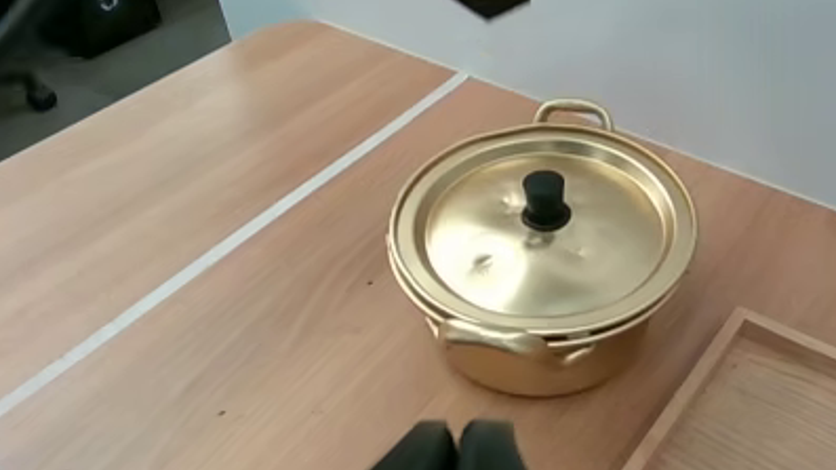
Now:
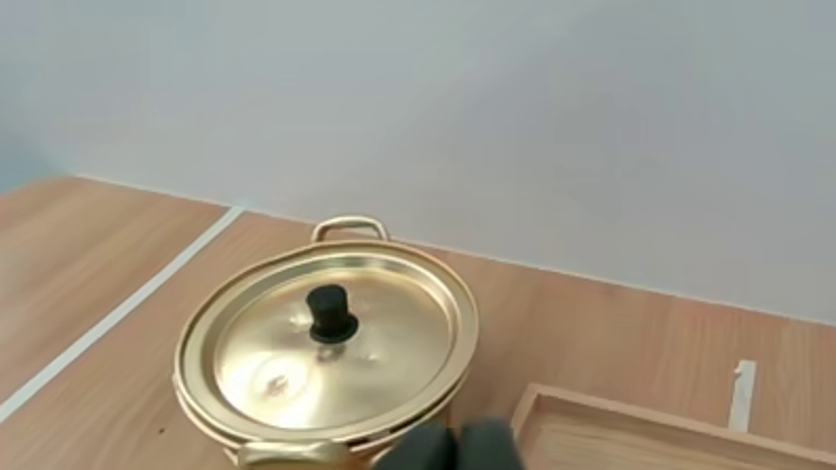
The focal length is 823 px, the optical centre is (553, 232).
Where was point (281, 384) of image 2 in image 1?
[487, 263]
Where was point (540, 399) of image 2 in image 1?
[745, 325]
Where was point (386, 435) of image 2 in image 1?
[585, 336]
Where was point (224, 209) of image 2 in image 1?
[451, 73]
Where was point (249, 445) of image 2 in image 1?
[450, 322]
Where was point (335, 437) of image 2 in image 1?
[534, 329]
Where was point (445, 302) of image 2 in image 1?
[662, 206]
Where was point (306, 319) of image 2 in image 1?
[519, 201]
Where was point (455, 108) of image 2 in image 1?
out of view
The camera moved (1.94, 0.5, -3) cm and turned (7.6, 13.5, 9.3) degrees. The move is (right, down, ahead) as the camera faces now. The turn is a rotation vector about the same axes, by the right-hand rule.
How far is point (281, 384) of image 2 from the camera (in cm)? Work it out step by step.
Match in image 1: (487, 263)
Lens distortion: small
Corrected for the turn = (487, 263) rotated by (-7.6, -13.5, -9.3) degrees = (298, 405)
Shift in y = 405 − 384 = 21 px
Pixels from centre = 405 − 232 = 173 px
Depth = (focal length × move down − pixels from centre × move ahead) / shift = (823 × 0.5 − 173 × (-3)) / 21 = (411.5 − (-519)) / 21 = 930.5 / 21 = 44.3 cm
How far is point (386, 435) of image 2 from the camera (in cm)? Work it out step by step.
Match in image 1: (585, 336)
Lens distortion: small
Corrected for the turn = (585, 336) rotated by (-7.6, -13.5, -9.3) degrees = (414, 461)
Shift in x = 414 − 386 = 28 px
Pixels from centre = 414 − 553 = -139 px
Depth = (focal length × move right − pixels from centre × move ahead) / shift = (823 × 1.94 − (-139) × (-3)) / 28 = (1596.62 − 417) / 28 = 1179.62 / 28 = 42.1 cm
